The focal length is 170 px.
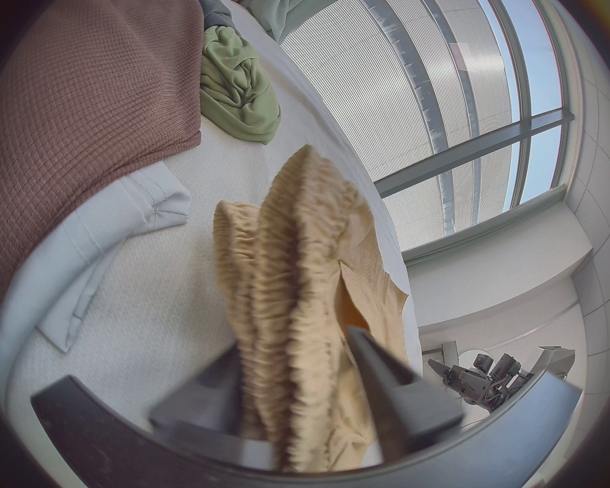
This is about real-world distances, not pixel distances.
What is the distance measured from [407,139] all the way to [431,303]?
166.1cm

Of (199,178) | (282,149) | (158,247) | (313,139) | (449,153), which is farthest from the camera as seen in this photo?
(449,153)

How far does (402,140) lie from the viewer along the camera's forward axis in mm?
1038

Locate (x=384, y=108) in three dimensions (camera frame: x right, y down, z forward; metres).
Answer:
(0.520, -0.874, 0.868)

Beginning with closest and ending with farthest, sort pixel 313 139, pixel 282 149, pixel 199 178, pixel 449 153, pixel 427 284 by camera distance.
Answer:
pixel 199 178
pixel 282 149
pixel 313 139
pixel 449 153
pixel 427 284

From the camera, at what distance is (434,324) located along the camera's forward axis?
1510mm

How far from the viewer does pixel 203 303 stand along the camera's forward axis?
0.230 feet

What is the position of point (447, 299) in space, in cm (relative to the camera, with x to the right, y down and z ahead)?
(154.0, 61.0, 149.2)

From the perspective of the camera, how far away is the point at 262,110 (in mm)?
119

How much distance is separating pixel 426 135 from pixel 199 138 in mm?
1509

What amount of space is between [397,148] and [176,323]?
149.4 cm

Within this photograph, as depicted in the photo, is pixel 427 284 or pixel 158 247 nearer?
pixel 158 247

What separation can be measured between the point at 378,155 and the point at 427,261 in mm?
1407

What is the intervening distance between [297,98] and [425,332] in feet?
8.421

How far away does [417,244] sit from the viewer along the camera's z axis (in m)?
1.783

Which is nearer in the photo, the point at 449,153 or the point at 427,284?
the point at 449,153

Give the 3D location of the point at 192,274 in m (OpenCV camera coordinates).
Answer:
(-0.052, 0.014, 0.070)

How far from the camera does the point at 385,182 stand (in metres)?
1.320

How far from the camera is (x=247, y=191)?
0.381ft

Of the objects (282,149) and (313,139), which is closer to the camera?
(282,149)

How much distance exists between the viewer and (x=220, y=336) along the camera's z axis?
0.071m

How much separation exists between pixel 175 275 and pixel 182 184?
0.048 metres

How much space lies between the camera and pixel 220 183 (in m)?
0.099
